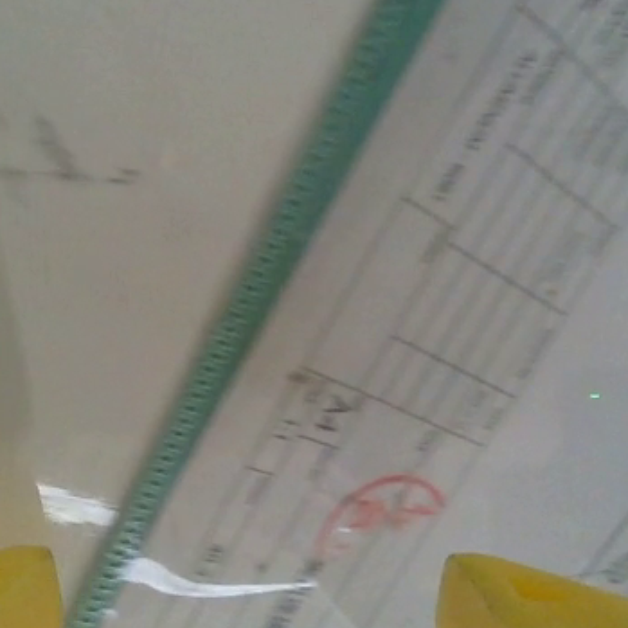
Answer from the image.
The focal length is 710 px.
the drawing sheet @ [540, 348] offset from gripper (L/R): right by 4.7 cm
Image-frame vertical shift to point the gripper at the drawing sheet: up
